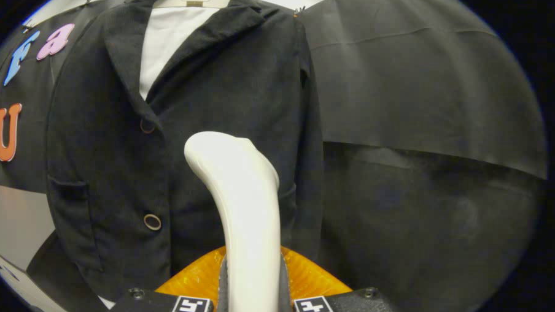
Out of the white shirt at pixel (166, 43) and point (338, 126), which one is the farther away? Point (338, 126).
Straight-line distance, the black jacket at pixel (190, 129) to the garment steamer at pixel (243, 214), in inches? 5.2 in.
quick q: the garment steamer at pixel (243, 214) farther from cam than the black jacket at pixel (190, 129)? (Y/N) N.
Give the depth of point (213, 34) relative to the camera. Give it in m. 0.182 m.
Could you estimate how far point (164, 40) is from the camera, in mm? 179 mm.
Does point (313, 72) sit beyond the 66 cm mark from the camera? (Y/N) N.
